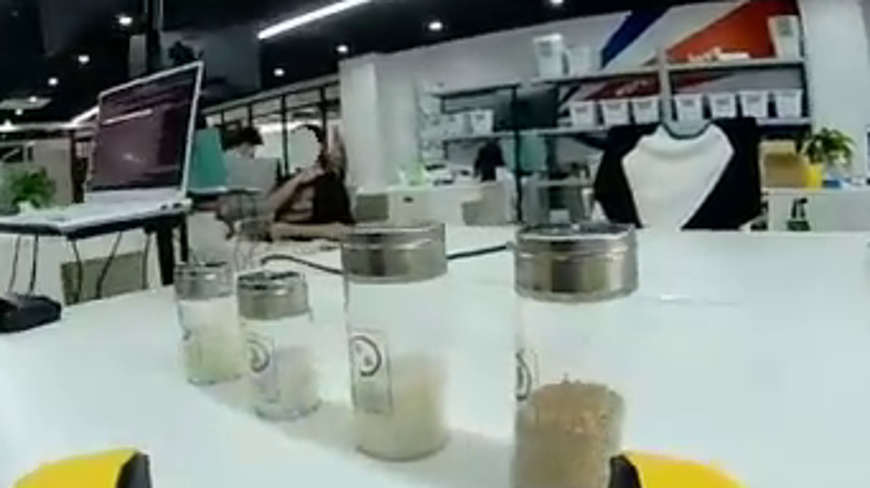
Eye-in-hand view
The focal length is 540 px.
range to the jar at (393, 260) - 26 centimetres
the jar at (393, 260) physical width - 5 centimetres
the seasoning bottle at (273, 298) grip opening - 5 centimetres
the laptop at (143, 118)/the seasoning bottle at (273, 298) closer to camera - the seasoning bottle
